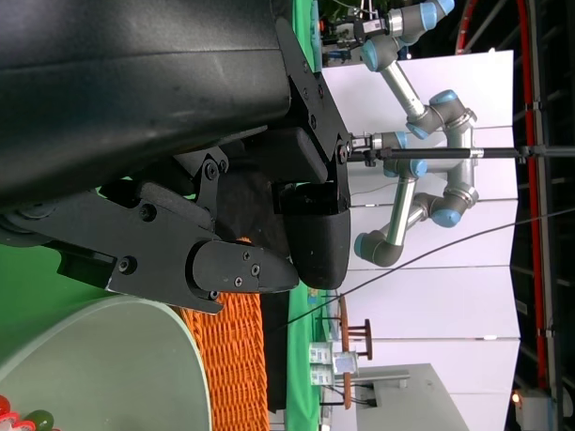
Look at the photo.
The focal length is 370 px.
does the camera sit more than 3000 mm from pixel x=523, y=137 yes
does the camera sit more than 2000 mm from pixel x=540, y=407 yes
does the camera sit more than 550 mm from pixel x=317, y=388 yes
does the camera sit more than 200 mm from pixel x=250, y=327 yes
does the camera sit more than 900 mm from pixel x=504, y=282 yes
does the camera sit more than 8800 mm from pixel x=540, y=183 no
